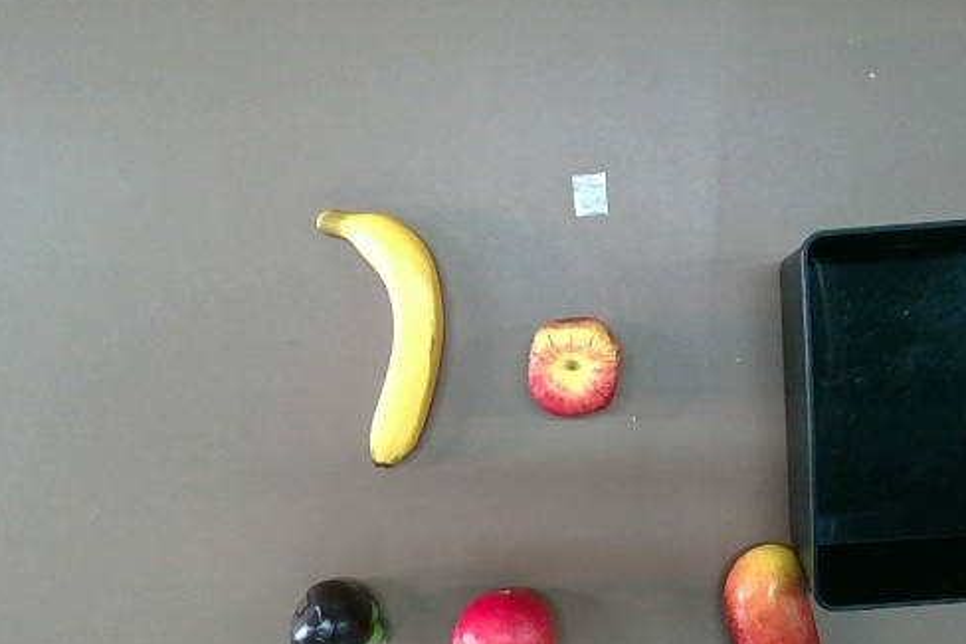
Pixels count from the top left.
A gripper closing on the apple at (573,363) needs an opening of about 6 cm.
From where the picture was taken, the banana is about 54 cm away.
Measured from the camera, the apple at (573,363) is 52 cm away.
